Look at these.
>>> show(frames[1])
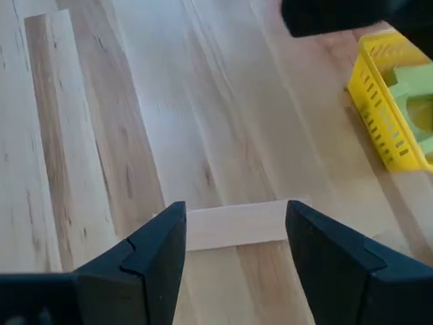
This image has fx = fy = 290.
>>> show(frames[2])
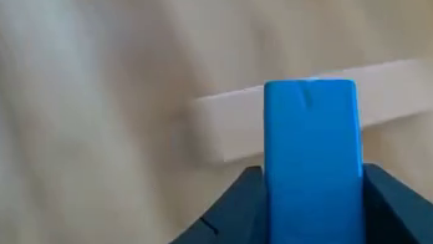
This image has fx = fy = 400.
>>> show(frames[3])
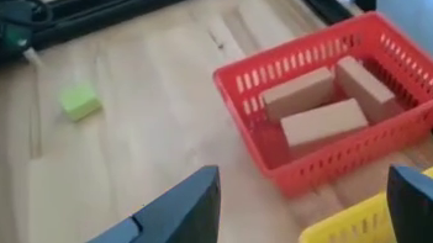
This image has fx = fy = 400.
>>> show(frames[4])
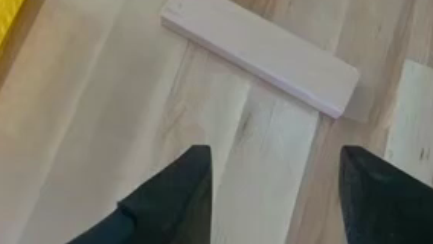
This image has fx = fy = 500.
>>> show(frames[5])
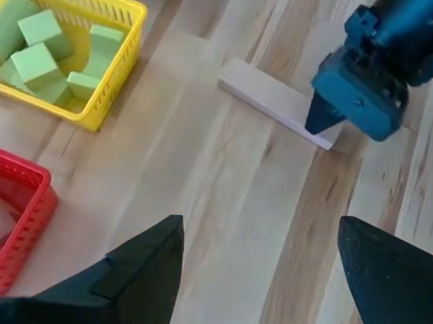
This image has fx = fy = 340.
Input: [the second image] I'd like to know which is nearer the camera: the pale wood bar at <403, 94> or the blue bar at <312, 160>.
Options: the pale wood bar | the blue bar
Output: the blue bar
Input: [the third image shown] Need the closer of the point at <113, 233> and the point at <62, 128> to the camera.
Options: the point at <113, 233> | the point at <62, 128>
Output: the point at <113, 233>
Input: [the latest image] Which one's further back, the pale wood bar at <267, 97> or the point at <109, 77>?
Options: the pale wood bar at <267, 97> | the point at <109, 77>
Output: the pale wood bar at <267, 97>
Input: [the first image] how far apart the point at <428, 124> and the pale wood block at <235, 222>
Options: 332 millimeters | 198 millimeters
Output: 198 millimeters
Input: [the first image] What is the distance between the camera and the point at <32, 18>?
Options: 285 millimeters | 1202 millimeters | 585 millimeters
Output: 285 millimeters
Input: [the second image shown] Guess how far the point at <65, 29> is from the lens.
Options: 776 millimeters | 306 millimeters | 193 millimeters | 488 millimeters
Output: 193 millimeters
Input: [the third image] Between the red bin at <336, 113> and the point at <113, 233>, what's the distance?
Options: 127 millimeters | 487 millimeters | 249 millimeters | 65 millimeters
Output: 249 millimeters
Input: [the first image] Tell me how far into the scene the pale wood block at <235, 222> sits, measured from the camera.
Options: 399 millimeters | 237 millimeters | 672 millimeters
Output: 237 millimeters
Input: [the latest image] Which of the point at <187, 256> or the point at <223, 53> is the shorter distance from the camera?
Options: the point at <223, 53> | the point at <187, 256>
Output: the point at <187, 256>
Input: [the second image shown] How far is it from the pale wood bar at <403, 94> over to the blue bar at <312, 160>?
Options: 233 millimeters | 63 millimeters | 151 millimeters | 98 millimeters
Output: 151 millimeters
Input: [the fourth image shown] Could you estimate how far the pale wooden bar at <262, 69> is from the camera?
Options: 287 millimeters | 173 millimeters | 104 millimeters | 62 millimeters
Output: 287 millimeters
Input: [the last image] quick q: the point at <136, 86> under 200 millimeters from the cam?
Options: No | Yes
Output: No
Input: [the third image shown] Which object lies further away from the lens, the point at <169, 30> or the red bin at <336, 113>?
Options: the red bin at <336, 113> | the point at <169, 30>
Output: the point at <169, 30>
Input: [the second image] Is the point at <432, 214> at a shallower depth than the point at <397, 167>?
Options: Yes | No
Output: Yes
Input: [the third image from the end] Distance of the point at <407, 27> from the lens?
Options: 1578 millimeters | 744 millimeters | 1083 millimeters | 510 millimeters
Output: 1578 millimeters
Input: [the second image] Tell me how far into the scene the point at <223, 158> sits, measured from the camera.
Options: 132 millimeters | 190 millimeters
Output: 190 millimeters
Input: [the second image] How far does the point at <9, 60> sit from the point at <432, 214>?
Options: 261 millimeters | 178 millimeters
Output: 178 millimeters
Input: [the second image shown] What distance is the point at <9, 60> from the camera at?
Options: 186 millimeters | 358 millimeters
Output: 186 millimeters
